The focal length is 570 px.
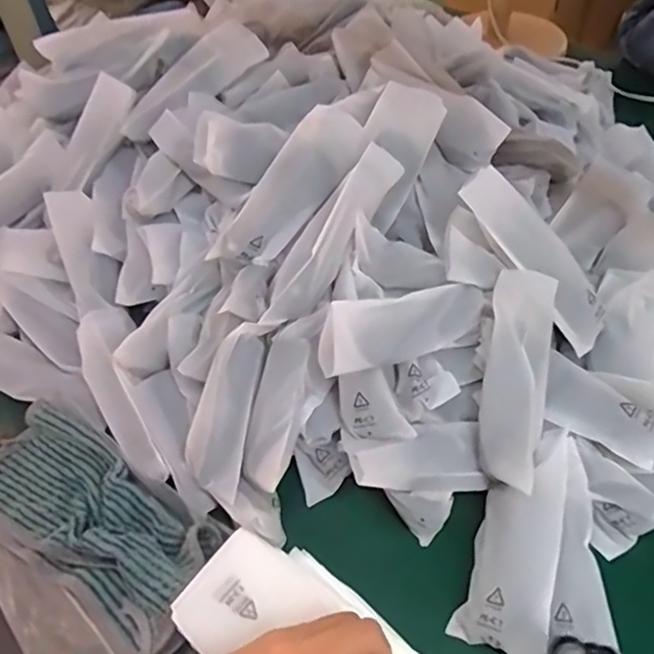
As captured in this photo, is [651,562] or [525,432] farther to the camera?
[651,562]

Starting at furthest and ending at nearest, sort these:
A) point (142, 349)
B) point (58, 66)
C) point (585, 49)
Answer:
1. point (585, 49)
2. point (58, 66)
3. point (142, 349)

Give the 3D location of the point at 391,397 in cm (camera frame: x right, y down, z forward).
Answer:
(4.6, 5.1, 41.2)

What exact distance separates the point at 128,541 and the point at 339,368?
0.18m

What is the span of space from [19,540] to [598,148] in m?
0.65

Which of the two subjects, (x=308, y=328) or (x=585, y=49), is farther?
(x=585, y=49)

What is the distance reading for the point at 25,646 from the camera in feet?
1.21

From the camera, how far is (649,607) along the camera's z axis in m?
0.44

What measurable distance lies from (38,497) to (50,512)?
0.02 metres

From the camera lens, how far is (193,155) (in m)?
0.46

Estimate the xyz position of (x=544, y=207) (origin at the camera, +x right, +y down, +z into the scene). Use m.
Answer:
(0.188, -0.103, 0.493)

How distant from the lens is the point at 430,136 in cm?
46.2

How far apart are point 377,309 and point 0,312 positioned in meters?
0.34

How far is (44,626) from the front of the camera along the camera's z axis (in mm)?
377

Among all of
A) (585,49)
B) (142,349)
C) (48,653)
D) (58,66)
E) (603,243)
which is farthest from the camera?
(585,49)

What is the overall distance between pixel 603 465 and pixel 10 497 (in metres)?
0.44

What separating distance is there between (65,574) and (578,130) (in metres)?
0.63

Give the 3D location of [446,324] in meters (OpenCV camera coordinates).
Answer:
(0.088, -0.002, 0.418)

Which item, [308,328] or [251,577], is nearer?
[251,577]

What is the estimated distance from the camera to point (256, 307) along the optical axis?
1.388 ft

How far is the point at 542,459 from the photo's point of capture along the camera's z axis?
401 mm

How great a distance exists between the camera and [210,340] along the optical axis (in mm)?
442
